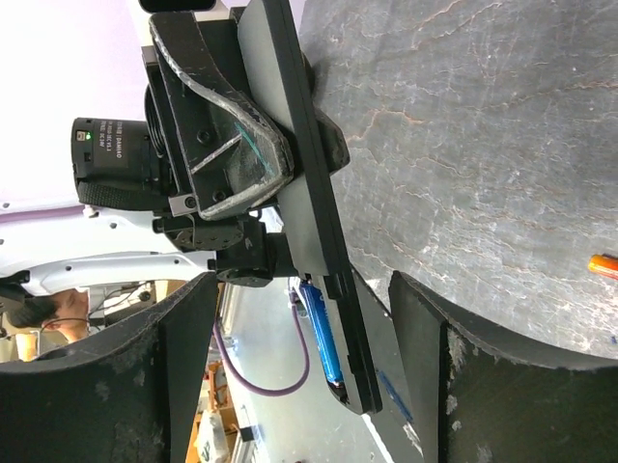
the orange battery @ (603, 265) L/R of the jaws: right
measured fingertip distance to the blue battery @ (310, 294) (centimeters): 0.8
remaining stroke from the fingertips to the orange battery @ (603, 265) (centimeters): 3.5
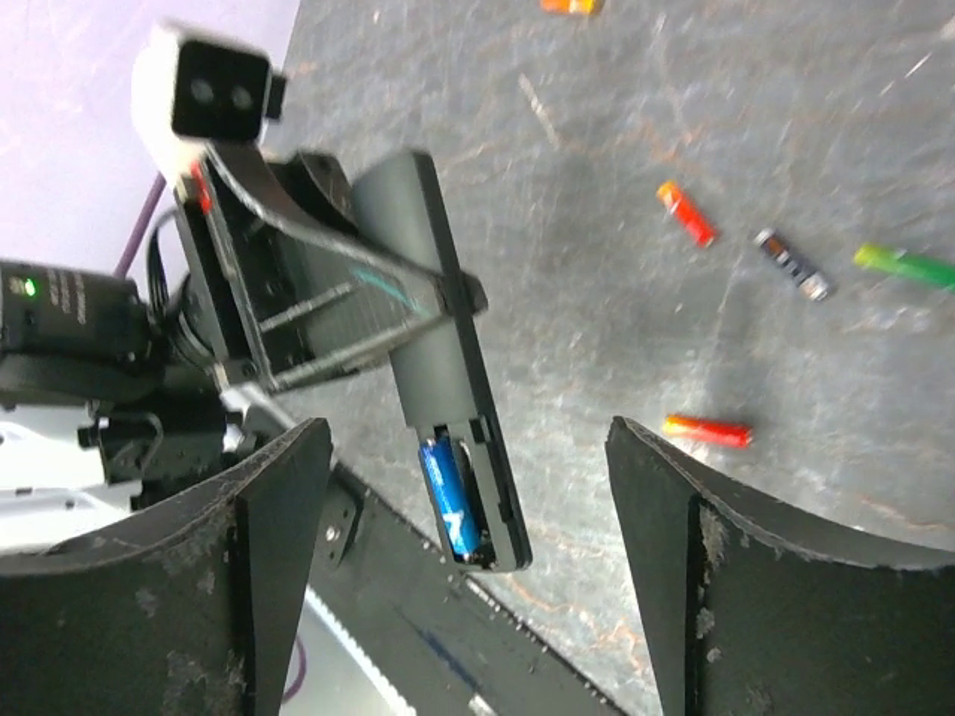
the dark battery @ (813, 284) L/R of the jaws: right
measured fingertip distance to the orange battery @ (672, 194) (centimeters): 22.8
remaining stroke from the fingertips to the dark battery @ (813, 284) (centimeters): 11.6
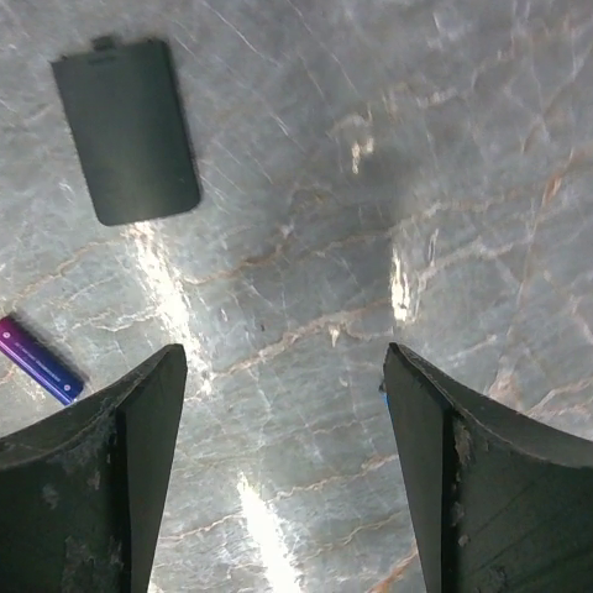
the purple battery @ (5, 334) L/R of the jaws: left
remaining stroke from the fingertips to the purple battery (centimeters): 2.9
